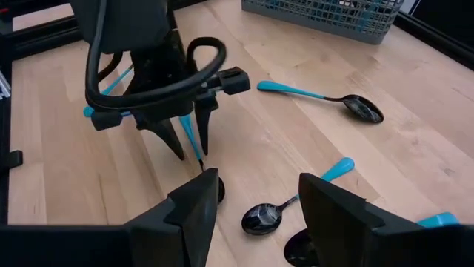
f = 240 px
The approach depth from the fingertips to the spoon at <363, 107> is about 25.2 centimetres.
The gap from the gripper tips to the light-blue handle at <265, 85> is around 30.8 centimetres.
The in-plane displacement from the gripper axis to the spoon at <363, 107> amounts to 17.4 centimetres to the right and 3.2 centimetres down.
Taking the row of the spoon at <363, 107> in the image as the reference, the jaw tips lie below it.
